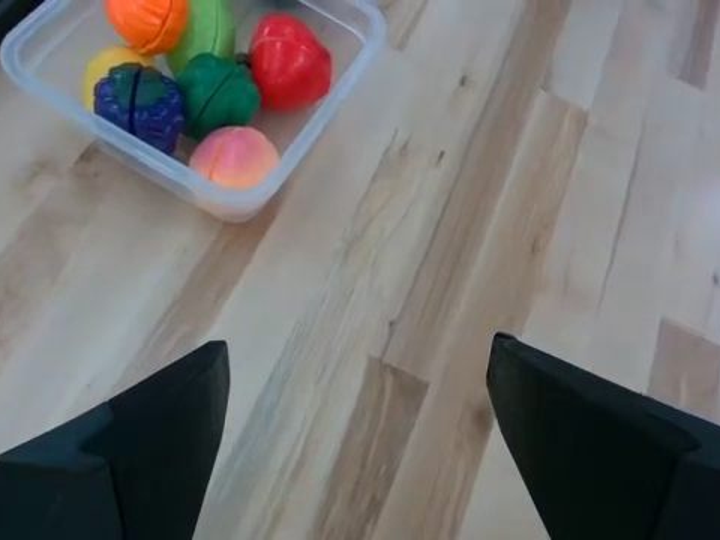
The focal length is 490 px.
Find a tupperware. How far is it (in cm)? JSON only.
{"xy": [63, 32], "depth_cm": 27.9}
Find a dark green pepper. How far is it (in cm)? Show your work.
Location: (221, 92)
Opposite edges: (202, 53), (225, 124)
Span in the image = √((225 - 202)² + (124 - 53)²) = 75 px
Physical span ≈ 4.3 cm
Depth = focal length × physical span / span in the image = 490 × 4.3 / 75 = 28.1 cm
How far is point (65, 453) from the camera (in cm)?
5.9
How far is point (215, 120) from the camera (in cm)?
28.7
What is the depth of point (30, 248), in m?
0.288
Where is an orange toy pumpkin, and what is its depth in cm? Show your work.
Location: (147, 21)
Opposite edges: (114, 27), (185, 27)
Span in the image = 185 - 114 = 71 px
Physical span ≈ 4.0 cm
Depth = focal length × physical span / span in the image = 490 × 4.0 / 71 = 27.6 cm
